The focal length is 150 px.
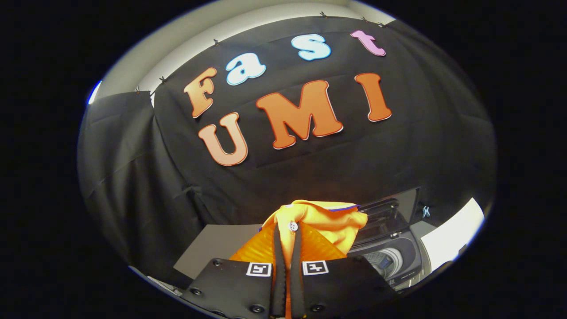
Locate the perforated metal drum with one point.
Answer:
(385,259)

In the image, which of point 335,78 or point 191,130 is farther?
point 191,130

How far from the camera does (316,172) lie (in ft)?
2.687

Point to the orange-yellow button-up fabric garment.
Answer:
[327, 219]

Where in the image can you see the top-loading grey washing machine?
(410, 262)

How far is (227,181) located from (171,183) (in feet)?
1.513

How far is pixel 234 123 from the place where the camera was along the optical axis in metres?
0.758

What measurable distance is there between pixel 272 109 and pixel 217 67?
0.524 metres

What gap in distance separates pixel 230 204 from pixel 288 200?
462 millimetres

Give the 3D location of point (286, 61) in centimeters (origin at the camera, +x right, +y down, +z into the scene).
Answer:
(-0.7, -63.3, 58.2)

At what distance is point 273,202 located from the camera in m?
0.953

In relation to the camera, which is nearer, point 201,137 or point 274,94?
point 274,94

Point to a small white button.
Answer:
(292,226)

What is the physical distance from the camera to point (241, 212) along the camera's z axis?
1.050 metres

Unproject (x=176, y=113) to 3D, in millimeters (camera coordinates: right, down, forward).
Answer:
(-828, -447, 775)

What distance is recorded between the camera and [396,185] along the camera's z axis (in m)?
0.798

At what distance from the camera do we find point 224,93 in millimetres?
694

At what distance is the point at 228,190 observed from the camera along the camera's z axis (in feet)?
3.196

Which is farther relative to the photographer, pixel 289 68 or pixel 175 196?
pixel 175 196

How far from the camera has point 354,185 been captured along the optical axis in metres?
0.825

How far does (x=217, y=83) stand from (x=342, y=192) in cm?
110.5
